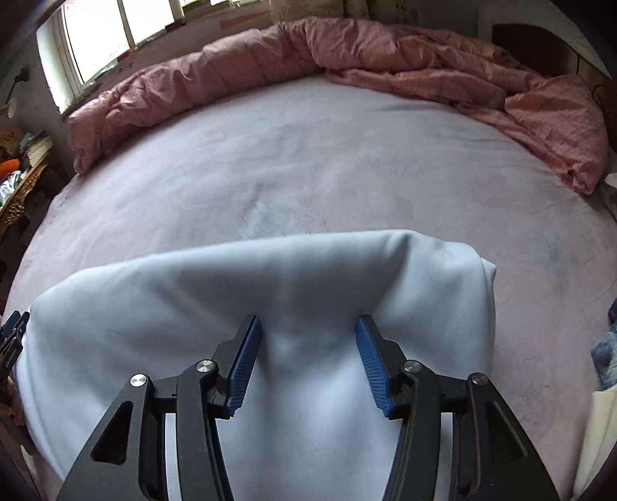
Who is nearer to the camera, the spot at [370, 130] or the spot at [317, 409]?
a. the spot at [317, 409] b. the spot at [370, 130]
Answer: a.
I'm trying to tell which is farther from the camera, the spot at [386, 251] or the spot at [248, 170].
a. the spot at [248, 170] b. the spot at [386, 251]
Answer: a.
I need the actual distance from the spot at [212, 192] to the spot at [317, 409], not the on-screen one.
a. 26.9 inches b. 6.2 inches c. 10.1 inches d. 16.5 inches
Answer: c.
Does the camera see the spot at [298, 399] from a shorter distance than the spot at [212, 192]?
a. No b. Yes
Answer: b.
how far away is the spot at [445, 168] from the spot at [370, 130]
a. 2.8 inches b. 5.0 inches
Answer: b.
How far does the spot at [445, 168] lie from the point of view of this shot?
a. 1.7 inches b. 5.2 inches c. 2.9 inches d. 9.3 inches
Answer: d.
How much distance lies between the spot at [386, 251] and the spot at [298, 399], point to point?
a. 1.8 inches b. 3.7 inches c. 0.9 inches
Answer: b.
